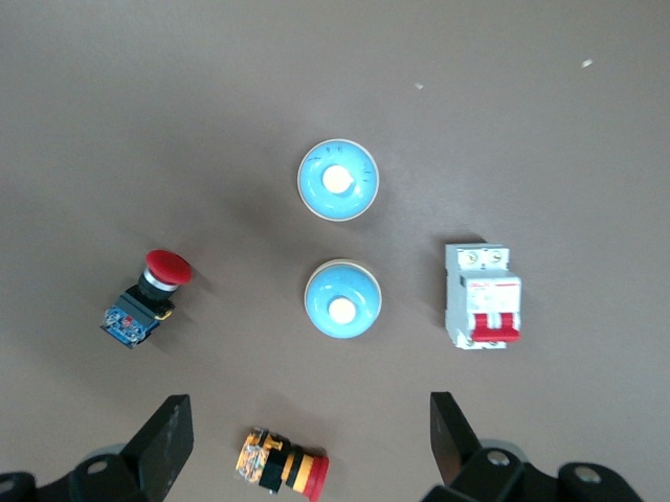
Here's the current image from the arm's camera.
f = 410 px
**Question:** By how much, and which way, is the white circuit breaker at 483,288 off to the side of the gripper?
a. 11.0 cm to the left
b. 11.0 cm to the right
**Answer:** b.

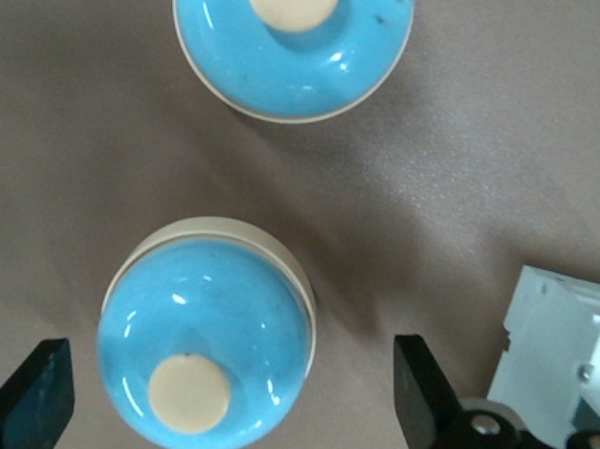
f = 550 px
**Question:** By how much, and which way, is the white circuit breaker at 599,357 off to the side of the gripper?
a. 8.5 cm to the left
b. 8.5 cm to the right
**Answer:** b.

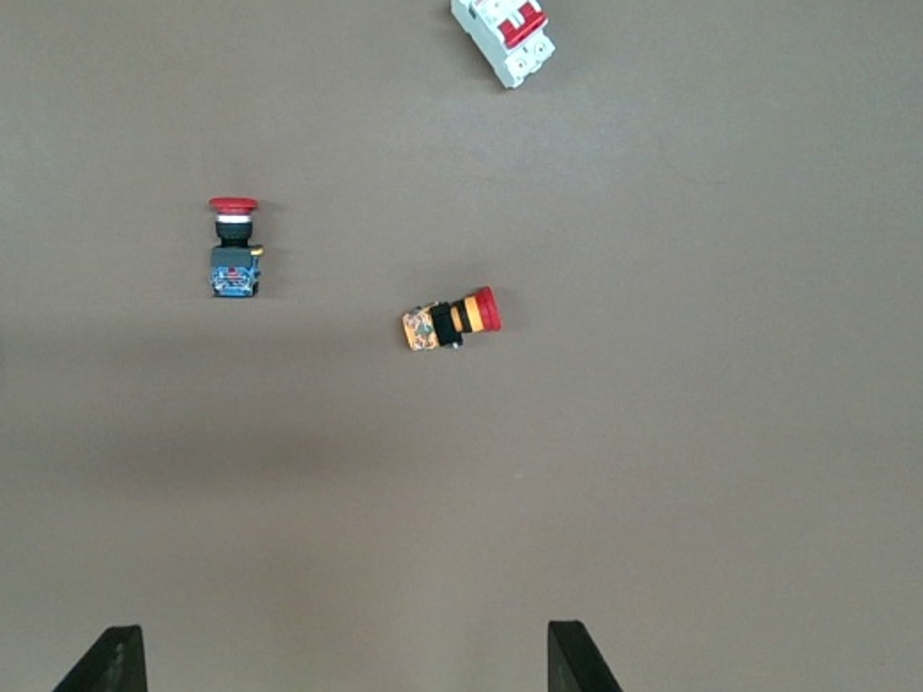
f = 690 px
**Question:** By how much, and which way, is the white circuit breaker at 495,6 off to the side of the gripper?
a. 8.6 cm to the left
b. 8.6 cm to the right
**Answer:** b.

